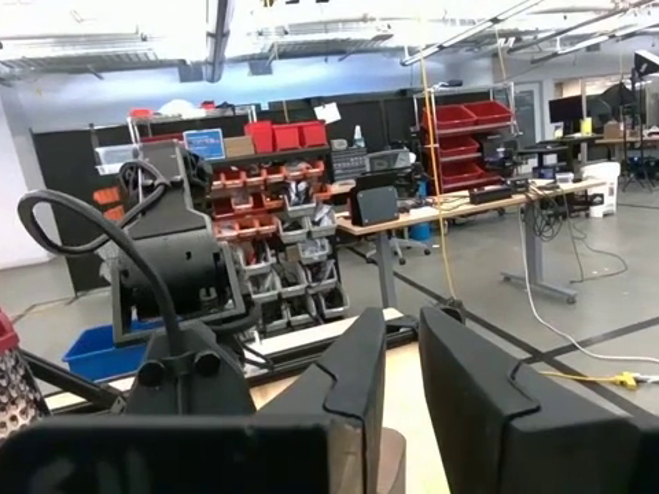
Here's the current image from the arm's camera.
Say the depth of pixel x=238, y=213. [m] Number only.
2.43
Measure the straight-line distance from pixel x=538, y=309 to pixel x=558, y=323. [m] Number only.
0.23
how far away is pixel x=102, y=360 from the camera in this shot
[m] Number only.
2.27
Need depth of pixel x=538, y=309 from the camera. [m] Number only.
2.94
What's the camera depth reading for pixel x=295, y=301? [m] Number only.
2.57
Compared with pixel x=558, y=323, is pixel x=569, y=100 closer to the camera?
No
